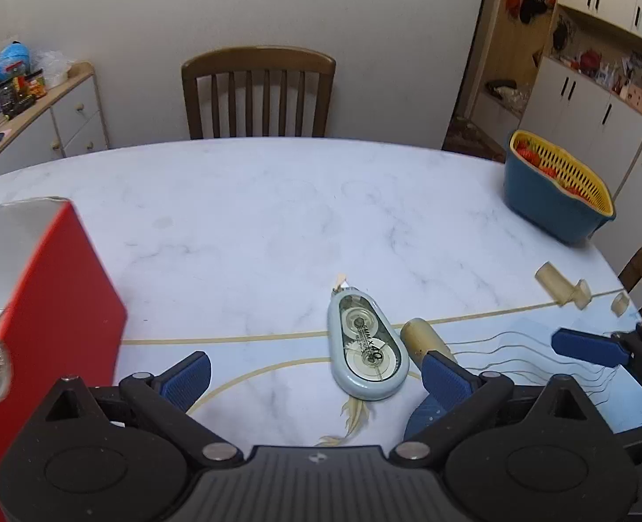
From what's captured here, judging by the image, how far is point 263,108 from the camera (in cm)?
96.3

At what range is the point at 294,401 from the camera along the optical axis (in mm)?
193

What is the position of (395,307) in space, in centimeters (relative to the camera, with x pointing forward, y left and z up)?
(25.3, -5.8, -3.6)

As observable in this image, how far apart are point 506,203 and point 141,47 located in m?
1.049

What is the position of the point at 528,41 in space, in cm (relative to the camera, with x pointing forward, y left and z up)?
(190.6, -175.2, 188.0)

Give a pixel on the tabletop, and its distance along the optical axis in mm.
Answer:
(276,211), 319 mm

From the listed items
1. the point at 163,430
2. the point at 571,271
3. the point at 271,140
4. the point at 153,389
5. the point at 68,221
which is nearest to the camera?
the point at 163,430

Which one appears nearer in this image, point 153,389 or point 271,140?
point 153,389

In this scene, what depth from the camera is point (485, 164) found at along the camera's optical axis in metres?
0.462

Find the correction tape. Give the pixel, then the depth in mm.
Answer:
(367, 345), 212 mm

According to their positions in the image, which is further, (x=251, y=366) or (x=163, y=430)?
(x=251, y=366)

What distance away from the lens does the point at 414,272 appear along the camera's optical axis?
282mm

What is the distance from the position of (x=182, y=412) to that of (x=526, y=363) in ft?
0.853

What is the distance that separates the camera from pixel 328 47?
0.886 m

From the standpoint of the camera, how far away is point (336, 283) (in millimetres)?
263

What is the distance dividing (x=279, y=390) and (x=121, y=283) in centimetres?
16.0

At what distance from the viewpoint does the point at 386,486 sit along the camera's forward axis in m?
0.046

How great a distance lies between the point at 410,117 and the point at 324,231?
1.015 metres

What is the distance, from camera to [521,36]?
6.369 ft
